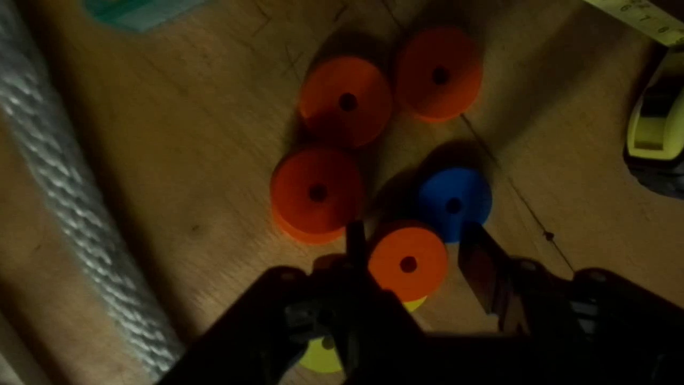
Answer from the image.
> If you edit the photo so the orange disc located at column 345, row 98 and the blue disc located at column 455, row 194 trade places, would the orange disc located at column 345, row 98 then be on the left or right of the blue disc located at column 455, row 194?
Right
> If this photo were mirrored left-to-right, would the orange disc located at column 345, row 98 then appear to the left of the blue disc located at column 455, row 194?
No
